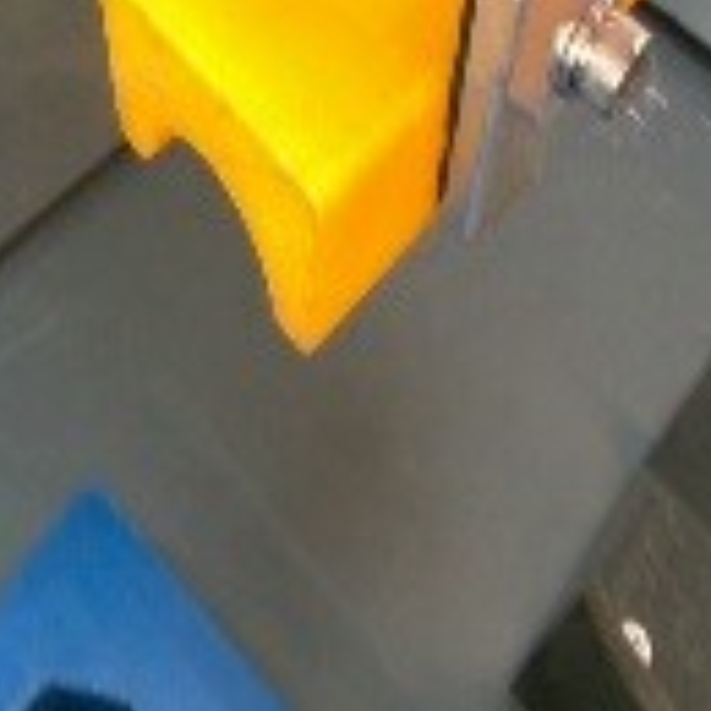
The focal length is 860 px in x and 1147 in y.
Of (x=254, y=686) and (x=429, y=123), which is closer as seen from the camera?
(x=429, y=123)

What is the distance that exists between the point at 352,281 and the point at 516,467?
7.65 inches

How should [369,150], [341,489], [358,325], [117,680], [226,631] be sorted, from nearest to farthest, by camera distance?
[369,150], [117,680], [226,631], [341,489], [358,325]

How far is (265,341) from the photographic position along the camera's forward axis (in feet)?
1.044

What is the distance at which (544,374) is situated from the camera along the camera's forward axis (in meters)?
0.324

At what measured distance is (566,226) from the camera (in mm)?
349

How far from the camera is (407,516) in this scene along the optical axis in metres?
0.299

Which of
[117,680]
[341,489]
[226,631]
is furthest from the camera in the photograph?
[341,489]

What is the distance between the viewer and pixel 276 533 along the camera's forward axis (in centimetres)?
29.3

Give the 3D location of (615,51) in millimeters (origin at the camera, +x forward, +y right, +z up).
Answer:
(109, 33, 29)

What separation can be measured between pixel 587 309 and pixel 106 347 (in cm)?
18.3

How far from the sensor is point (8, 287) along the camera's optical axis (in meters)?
0.315

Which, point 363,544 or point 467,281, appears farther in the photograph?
point 467,281

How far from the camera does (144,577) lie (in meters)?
0.233

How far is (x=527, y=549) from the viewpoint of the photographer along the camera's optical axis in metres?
0.299

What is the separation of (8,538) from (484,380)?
0.560 feet

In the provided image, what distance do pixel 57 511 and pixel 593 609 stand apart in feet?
0.568

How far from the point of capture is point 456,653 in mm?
285

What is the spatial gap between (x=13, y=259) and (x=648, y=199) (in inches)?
10.05

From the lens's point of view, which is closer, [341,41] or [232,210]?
[341,41]

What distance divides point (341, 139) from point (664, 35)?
324mm

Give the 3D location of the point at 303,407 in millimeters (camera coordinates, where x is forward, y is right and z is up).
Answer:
(310, -19, -13)

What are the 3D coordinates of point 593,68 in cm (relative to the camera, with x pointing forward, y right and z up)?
(11.0, 3.1, 2.8)
